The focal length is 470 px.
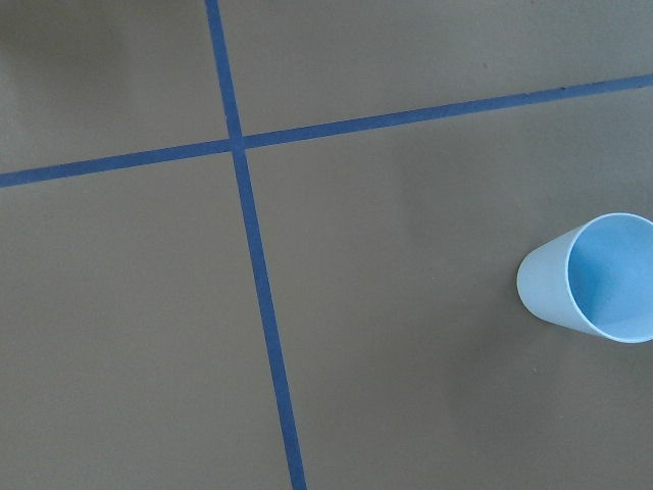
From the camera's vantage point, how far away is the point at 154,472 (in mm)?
321

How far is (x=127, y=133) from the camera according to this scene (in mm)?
348

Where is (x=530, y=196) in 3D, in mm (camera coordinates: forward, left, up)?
(368, -157, 40)

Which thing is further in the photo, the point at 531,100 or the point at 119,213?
the point at 531,100

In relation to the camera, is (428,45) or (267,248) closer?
(267,248)

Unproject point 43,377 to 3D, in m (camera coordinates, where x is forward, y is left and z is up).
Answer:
(0.322, 0.193, -0.088)

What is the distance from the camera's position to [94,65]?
35.2cm

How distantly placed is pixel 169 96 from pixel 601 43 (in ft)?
1.147

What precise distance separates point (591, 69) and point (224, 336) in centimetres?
35.8

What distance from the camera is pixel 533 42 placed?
0.384 meters

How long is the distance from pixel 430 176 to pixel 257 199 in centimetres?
13.2

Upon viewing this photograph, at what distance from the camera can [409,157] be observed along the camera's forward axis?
0.363 m

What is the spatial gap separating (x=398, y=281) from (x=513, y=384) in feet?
0.372

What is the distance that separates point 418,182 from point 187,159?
174mm

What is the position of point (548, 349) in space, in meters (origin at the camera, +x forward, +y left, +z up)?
(0.354, -0.165, -0.076)

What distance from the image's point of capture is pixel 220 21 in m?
0.364

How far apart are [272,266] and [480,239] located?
0.157 metres

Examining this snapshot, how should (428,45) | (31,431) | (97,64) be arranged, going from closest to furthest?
(31,431), (97,64), (428,45)

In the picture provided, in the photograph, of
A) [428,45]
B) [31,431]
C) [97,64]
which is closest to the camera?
[31,431]

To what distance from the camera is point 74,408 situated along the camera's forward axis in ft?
1.055

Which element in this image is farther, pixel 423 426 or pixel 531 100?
pixel 531 100

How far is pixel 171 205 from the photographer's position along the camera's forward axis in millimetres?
344

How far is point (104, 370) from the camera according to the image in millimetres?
326
